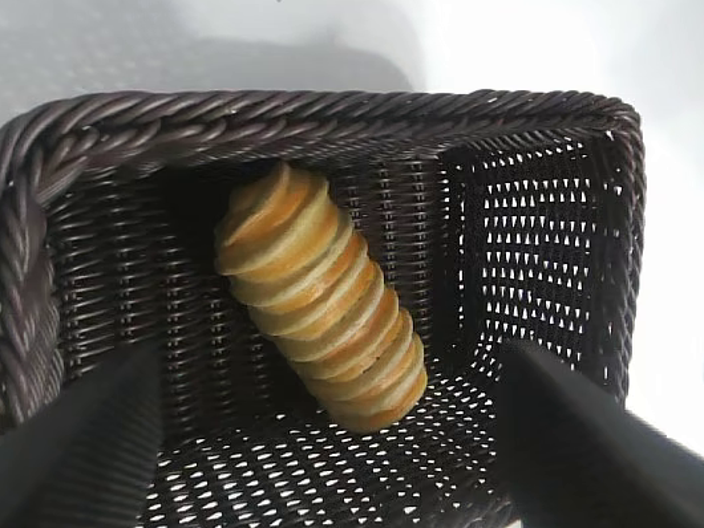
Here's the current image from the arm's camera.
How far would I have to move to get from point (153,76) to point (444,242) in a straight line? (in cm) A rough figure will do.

It comes to 17 cm.

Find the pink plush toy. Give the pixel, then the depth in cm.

I can't tell, because I don't see any pink plush toy.

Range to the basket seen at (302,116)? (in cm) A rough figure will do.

It's 21 cm away.

